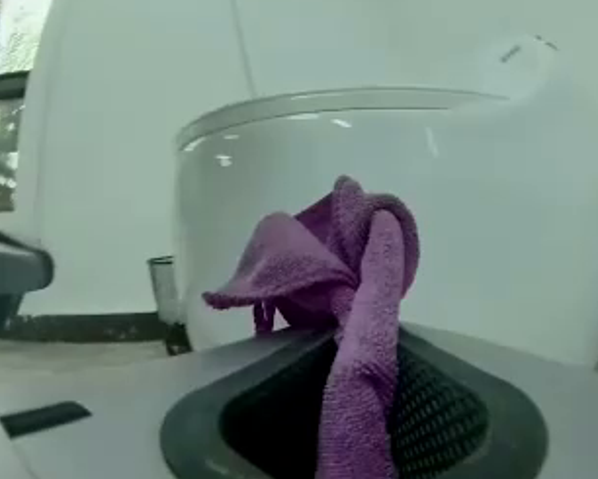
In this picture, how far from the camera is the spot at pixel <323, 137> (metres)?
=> 0.215m.
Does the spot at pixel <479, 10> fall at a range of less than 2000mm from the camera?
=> Yes.
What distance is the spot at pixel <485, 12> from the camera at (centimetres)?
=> 62.0cm.
